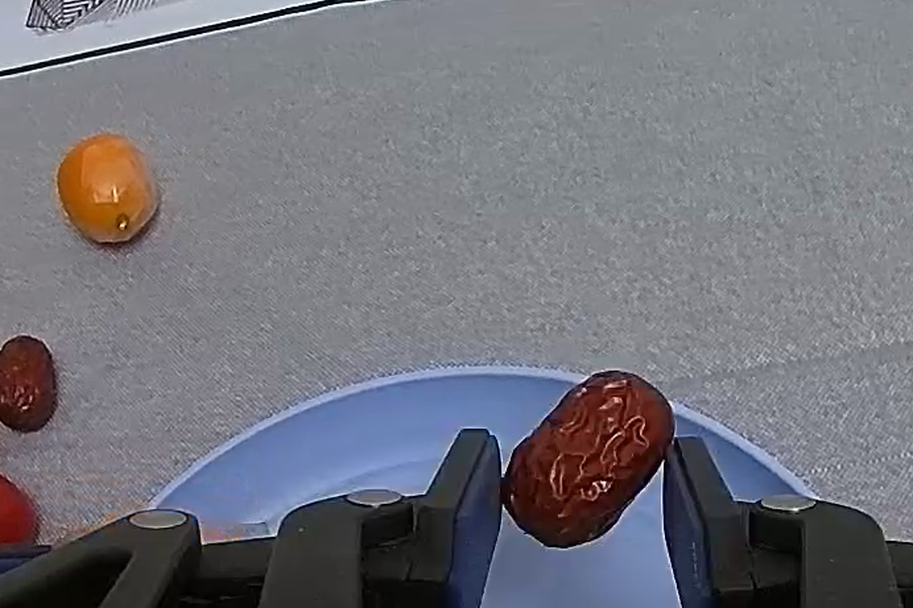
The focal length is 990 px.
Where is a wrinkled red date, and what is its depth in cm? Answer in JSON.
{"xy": [590, 459], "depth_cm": 14.4}
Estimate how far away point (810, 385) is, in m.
0.258
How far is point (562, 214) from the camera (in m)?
0.310
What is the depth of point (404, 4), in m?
0.399
